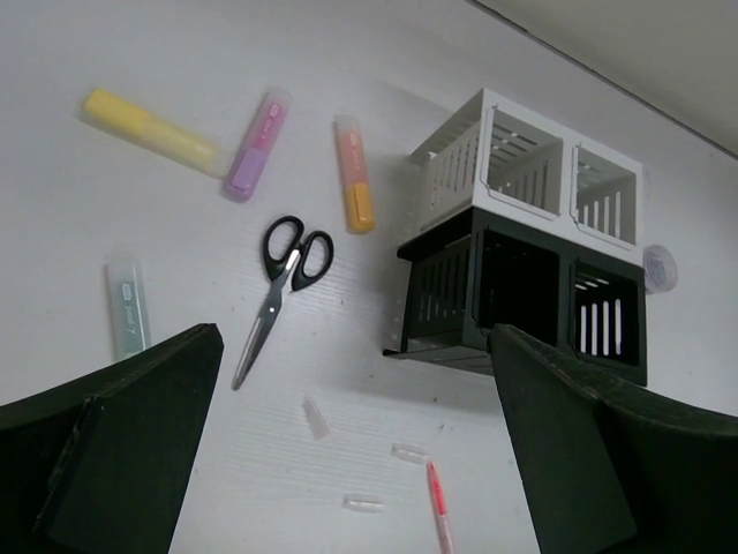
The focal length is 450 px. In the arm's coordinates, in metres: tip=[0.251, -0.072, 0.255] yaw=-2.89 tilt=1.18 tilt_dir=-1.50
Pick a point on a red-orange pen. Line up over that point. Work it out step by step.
Red-orange pen: pixel (434, 484)
Where the gripper would land: (246, 372)
Offset right in the image ≈ 0.176 m
Offset up in the image ≈ -0.098 m
Image right, in the arm's axes = (cos(yaw), sin(yaw)) = (cos(-2.89), sin(-2.89)) = (-0.969, -0.249)
Image up, in the arm's axes = (-sin(yaw), cos(yaw)) = (0.249, -0.969)
Move = offset right × image right + offset up × image up = 0.176 × (-0.969, -0.249) + (-0.098) × (0.249, -0.969) = (-0.195, 0.051) m
Target = tip + move = (0.251, -0.072) + (-0.195, 0.051) = (0.056, -0.021) m
Length of the move = √((-0.195)² + 0.051²) = 0.202 m
Lined up before the move (within 0.02 m)? 0.202 ≥ 0.02, so no
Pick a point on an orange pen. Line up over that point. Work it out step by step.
Orange pen: pixel (358, 196)
Where the gripper would land: (246, 372)
Offset right in the image ≈ 0.090 m
Offset up in the image ≈ 0.165 m
Image right, in the arm's axes = (cos(yaw), sin(yaw)) = (cos(-2.89), sin(-2.89)) = (-0.969, -0.249)
Image up, in the arm's axes = (-sin(yaw), cos(yaw)) = (0.249, -0.969)
Move = offset right × image right + offset up × image up = 0.090 × (-0.969, -0.249) + 0.165 × (0.249, -0.969) = (-0.046, -0.182) m
Target = tip + move = (0.251, -0.072) + (-0.046, -0.182) = (0.205, -0.254) m
Length of the move = √((-0.046)² + (-0.182)²) = 0.188 m
Lined up before the move (within 0.02 m)? 0.188 ≥ 0.02, so no
